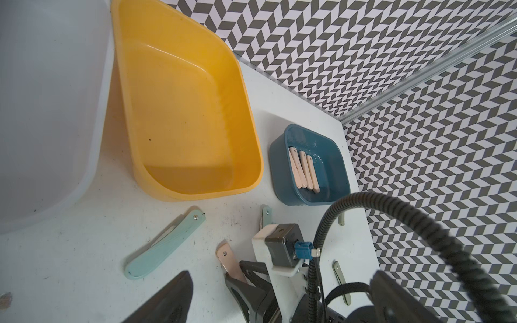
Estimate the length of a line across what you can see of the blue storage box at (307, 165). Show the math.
True size ≈ 19.7 cm
Edges: (300, 126), (315, 205)
Size in pixels = √((315 - 300)² + (205 - 126)²) = 80 px
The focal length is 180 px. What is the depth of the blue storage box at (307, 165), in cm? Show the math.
Depth = focal length · true size / size in pixels = 180 · 19.7 / 80 = 44.3 cm
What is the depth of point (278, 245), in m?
0.172
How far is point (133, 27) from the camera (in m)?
0.244
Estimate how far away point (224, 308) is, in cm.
25.3
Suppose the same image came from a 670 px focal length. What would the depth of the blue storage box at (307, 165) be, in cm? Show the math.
Depth = focal length · true size / size in pixels = 670 · 19.7 / 80 = 165.0 cm
